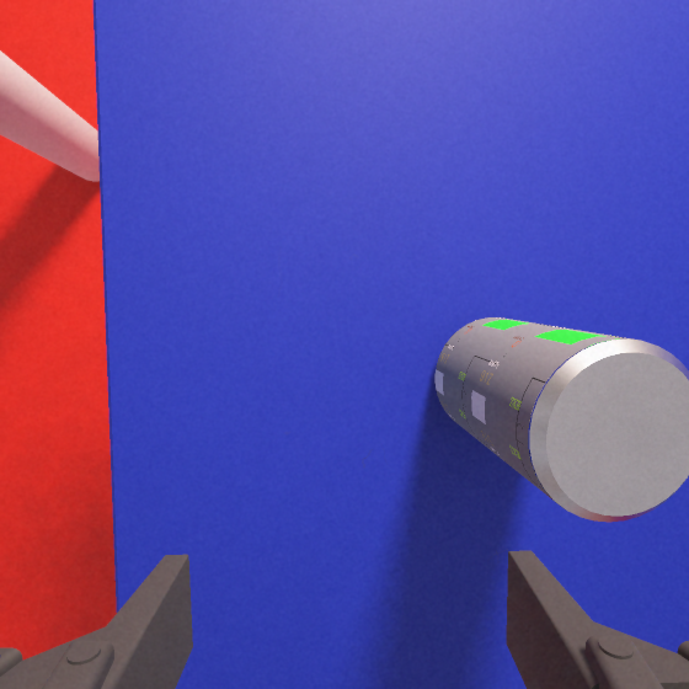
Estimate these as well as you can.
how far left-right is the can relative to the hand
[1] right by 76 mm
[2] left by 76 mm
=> [1] right by 76 mm
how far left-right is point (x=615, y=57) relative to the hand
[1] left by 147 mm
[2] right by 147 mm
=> [2] right by 147 mm
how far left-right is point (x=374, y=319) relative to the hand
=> right by 15 mm
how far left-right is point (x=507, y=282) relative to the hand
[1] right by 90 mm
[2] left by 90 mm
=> [1] right by 90 mm
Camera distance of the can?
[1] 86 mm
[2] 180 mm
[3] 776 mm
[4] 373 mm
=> [2] 180 mm
